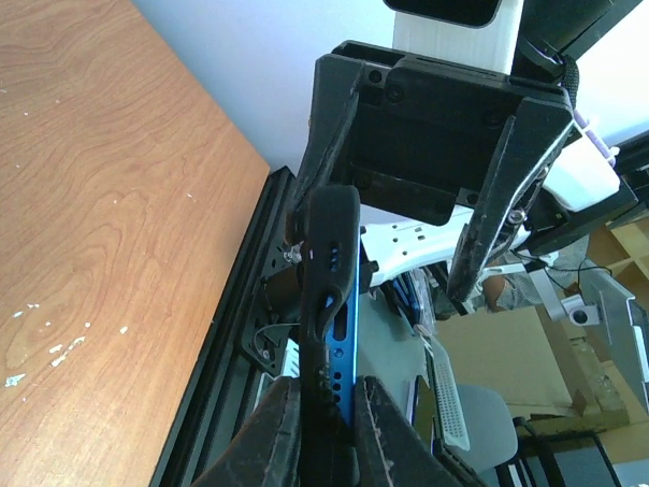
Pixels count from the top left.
**Question:** Camera distance of the surface at (59,119)? (Unit: centimeters) Use a full sentence.
**Answer:** The camera sees the surface at (59,119) at a depth of 40 cm.

**Question:** How far would I have to move to get from the surface at (52,151) to the surface at (262,316) in a straight line? (Unit: centimeters) Use a full sentence.
**Answer:** From the surface at (52,151) to the surface at (262,316) it is 28 cm.

**Question:** What distance is there between the surface at (45,347) and the surface at (59,119)? (Unit: centimeters) Use a full sentence.
**Answer:** The 3D distance between the surface at (45,347) and the surface at (59,119) comes to 22 cm.

**Question:** I'd like the distance from the camera to the surface at (45,347). (Unit: centimeters) Use a full sentence.
**Answer:** Judging by eye, the surface at (45,347) is 30 cm from the camera.

**Question:** Could you work out the distance between the surface at (448,206) and the surface at (633,98)? (Unit: centimeters) Use a full sentence.
**Answer:** As the crow flies, the surface at (448,206) to the surface at (633,98) is 67 cm.

**Question:** From the viewpoint of this shot, is the surface at (200,437) under 50 cm away?
**Answer:** yes

**Question:** Depth of the surface at (633,98) from the viewer? (Unit: centimeters) Use a full sentence.
**Answer:** The z-distance from the camera to the surface at (633,98) is 66 cm.

